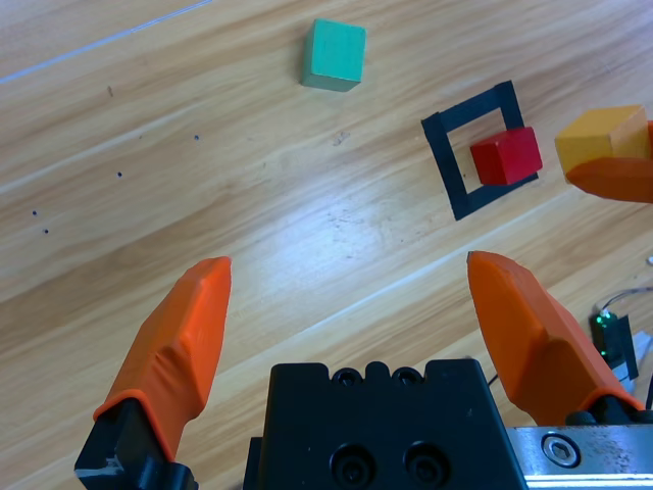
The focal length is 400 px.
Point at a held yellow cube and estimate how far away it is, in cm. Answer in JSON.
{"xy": [601, 139], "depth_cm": 26.1}
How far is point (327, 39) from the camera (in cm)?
29.9
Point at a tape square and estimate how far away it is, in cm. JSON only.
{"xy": [444, 153], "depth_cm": 38.0}
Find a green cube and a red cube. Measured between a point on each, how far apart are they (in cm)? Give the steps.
Green cube: pixel (336, 56), depth ≈ 30.3 cm
Red cube: pixel (505, 155), depth ≈ 35.0 cm
Gap in the image plane ≈ 16.3 cm
Depth gap = 35.0 − 30.3 = 4.7 cm
Distance = √(gap in the image plane² + depth gap²) = √(16.3² + 4.7²) = 17.0 cm
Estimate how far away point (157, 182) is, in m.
0.325
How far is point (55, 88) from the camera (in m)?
0.297
